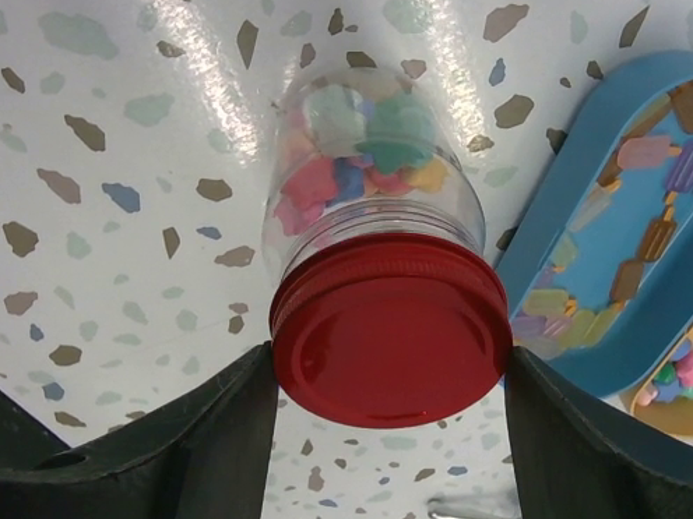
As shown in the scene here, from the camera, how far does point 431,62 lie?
0.785 feet

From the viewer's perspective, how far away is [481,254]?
157mm

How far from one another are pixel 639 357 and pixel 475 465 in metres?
0.16

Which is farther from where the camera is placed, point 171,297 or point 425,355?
point 171,297

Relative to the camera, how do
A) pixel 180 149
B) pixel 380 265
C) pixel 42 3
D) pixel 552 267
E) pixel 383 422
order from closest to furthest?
pixel 380 265, pixel 383 422, pixel 42 3, pixel 180 149, pixel 552 267

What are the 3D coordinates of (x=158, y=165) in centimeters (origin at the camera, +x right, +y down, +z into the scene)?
(-8.5, -4.3, 26.1)

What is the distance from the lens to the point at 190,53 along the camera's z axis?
23.4 centimetres

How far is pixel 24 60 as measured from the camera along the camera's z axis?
23.3 cm

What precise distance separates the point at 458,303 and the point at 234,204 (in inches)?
6.63

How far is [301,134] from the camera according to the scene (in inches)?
8.10

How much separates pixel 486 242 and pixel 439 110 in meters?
0.08

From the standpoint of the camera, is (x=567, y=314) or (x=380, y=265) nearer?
(x=380, y=265)

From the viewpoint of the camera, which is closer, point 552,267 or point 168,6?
point 168,6

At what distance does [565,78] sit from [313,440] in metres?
0.28

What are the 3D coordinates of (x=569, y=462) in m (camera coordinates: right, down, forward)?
(0.034, 0.031, 0.079)

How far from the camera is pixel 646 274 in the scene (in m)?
0.30

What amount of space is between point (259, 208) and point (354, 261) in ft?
0.51

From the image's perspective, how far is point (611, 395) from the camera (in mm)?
306

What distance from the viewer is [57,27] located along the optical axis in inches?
8.93

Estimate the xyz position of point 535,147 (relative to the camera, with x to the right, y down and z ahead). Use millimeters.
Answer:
(92, -55, 263)

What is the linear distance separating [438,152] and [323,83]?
0.236 feet

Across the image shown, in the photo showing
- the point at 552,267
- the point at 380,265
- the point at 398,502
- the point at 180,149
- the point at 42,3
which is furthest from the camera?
the point at 398,502

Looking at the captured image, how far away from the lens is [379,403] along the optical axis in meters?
0.15
